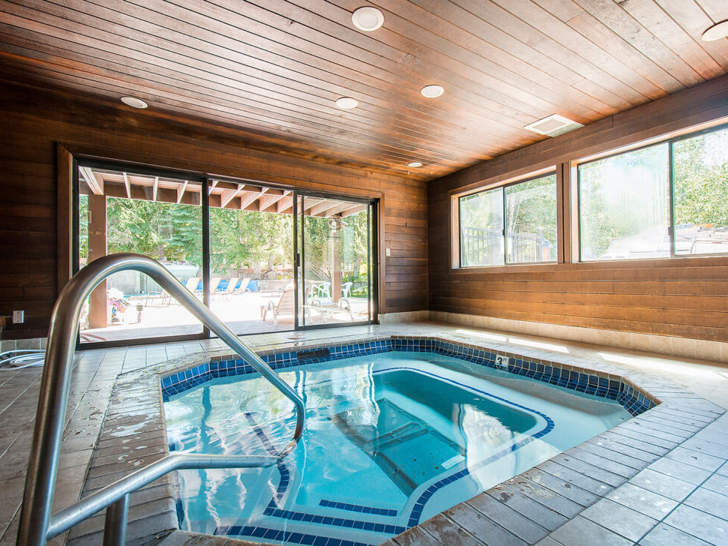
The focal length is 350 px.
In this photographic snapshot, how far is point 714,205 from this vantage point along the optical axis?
10.1 feet

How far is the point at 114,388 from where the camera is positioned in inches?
98.4

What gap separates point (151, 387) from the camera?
98.2 inches

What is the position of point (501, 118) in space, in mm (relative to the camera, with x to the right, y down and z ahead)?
(1456, -1641, 3685)

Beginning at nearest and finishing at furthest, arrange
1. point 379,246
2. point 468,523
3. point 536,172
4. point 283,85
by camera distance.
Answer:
point 468,523 → point 283,85 → point 536,172 → point 379,246

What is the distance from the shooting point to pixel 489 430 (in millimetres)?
2357

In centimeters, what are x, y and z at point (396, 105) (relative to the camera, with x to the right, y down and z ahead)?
(32, -164, 341)

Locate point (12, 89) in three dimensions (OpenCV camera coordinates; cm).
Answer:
(-322, -168, 326)

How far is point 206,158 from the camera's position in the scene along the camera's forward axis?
13.9 ft

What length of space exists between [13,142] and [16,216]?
703 mm

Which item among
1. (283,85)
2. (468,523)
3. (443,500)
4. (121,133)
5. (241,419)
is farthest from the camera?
(121,133)

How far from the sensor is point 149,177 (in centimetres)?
407

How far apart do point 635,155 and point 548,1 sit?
89.5 inches

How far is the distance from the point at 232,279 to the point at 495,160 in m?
4.10

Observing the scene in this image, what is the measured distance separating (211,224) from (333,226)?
170cm

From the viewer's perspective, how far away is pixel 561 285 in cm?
416

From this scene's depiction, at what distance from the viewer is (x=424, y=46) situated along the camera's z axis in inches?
100

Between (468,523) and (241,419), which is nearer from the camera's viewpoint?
(468,523)

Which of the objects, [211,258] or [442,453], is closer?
[442,453]

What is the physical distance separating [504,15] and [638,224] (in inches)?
102

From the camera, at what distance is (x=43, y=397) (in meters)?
0.60

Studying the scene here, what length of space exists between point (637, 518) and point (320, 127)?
3.94 metres

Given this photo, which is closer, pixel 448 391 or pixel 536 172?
pixel 448 391
